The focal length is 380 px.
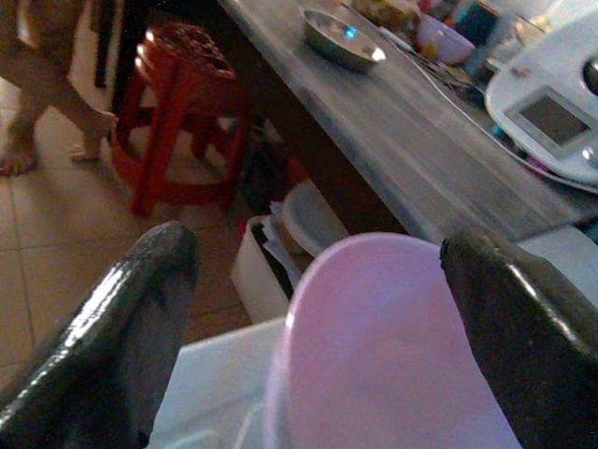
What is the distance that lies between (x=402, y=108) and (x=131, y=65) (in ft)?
2.841

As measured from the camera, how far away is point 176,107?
2.875 ft

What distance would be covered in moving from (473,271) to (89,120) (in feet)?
3.766

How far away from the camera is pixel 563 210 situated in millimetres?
486

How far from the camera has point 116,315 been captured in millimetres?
62

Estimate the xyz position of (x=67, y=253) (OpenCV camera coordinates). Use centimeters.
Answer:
(-55.3, 8.3, 90.6)

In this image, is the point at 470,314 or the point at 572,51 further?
the point at 572,51

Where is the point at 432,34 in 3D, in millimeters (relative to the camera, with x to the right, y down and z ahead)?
(286, -391, 791)

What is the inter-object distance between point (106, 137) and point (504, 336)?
1.281m

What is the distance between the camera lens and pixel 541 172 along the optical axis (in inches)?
21.63

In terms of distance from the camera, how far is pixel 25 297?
80.5 cm

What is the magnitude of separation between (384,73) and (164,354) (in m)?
0.582

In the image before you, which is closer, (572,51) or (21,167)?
(572,51)

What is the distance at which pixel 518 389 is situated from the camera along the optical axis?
0.072 metres

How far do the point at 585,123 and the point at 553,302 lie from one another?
0.625m

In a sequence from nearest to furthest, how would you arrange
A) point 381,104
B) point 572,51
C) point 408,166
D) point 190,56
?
point 408,166, point 381,104, point 572,51, point 190,56

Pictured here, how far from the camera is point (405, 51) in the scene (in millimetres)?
761

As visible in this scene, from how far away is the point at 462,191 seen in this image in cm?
37.6

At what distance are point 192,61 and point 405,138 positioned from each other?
2.134 ft

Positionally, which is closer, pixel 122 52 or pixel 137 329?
pixel 137 329

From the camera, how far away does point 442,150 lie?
1.455 feet

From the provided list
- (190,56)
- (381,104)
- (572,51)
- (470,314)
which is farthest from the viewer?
(190,56)

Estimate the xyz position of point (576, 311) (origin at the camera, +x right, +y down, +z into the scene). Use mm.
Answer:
(47, 15, 63)
